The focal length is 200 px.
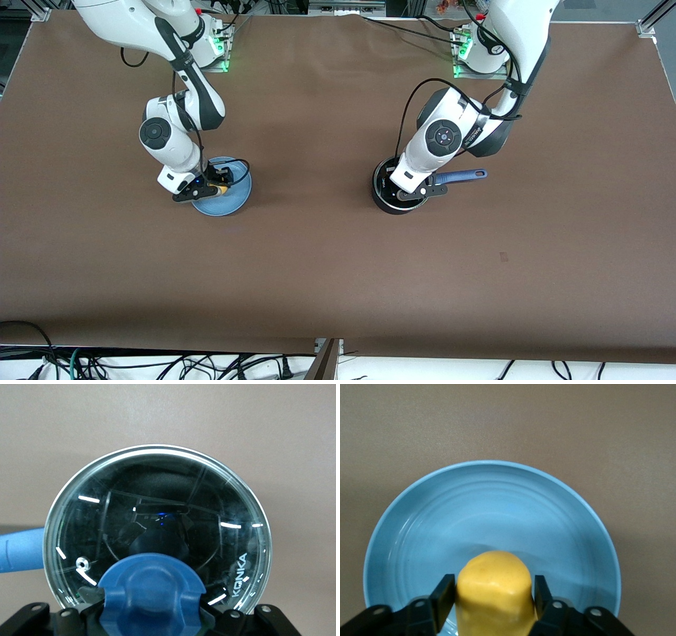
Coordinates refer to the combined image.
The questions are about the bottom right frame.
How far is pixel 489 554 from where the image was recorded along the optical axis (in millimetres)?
148

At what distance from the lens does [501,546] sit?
17.1 cm

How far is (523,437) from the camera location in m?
0.17

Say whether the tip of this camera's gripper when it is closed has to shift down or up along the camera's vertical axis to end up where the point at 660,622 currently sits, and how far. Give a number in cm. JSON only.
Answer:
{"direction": "down", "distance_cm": 3.9}

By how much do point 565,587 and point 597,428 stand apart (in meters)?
0.14

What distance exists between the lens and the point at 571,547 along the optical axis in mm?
165

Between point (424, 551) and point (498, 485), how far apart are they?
0.278 ft

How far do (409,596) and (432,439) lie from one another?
137 mm

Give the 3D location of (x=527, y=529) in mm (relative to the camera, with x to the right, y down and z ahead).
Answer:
(15, 16, 168)

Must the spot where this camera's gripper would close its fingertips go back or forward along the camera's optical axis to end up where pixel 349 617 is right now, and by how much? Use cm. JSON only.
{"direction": "forward", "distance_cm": 2.7}

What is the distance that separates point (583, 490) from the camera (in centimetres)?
17.0

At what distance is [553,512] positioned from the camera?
161mm

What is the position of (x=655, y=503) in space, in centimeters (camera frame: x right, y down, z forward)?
(12.3, -0.6, 16.9)

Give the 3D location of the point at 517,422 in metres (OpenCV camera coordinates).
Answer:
(0.007, -0.073, 0.166)

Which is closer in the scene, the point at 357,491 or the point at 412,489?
the point at 412,489

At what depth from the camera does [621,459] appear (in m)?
0.17

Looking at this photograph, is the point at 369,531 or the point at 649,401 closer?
the point at 649,401

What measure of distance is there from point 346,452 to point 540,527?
0.18 meters

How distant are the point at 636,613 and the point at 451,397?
0.806 ft

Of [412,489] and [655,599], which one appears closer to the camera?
[412,489]

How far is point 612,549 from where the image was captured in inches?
5.78

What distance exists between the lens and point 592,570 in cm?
16.2

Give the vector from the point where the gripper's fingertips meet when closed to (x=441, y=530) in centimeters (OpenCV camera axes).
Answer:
(-4.7, -4.3, 0.7)

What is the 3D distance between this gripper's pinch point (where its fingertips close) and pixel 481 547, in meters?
0.03

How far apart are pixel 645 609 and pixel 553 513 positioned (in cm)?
12.3
